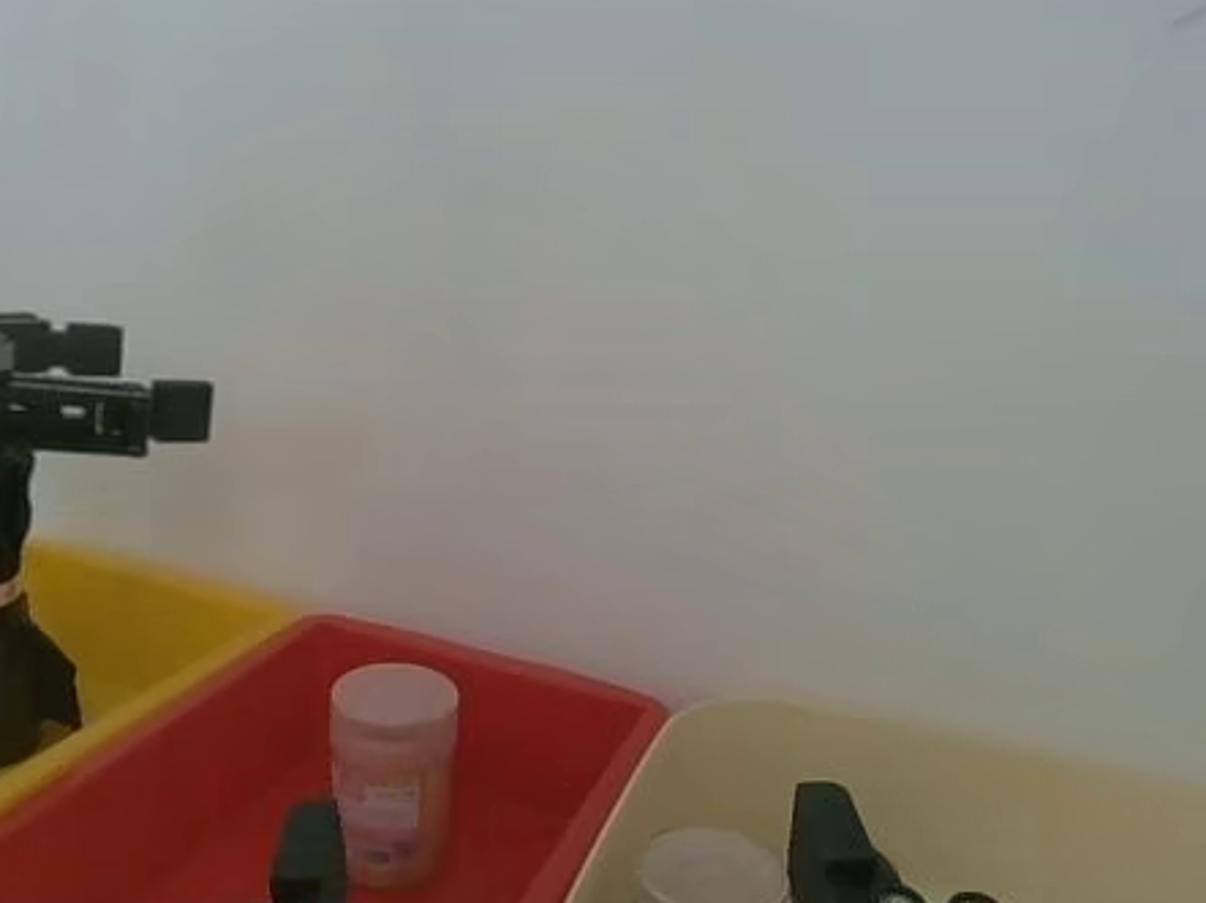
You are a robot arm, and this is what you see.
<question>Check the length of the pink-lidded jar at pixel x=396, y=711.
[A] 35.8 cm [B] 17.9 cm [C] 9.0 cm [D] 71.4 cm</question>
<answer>[C]</answer>
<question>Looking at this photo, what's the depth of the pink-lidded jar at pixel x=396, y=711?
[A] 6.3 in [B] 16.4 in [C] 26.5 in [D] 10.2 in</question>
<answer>[B]</answer>
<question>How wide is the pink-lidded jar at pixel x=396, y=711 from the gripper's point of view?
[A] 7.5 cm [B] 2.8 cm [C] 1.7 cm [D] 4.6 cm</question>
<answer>[D]</answer>
